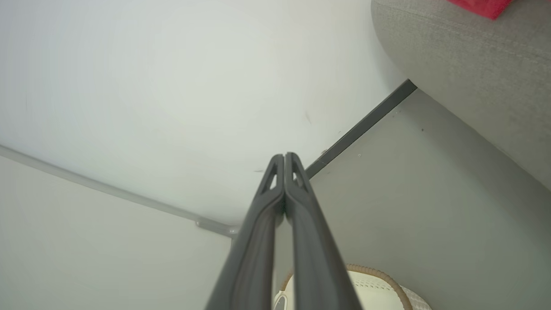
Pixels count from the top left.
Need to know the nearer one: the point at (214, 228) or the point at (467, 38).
the point at (467, 38)

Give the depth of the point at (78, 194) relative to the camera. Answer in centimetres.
68.7 cm

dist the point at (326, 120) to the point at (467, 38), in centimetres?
45.2 cm

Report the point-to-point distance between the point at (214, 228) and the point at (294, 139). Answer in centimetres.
51.0 cm

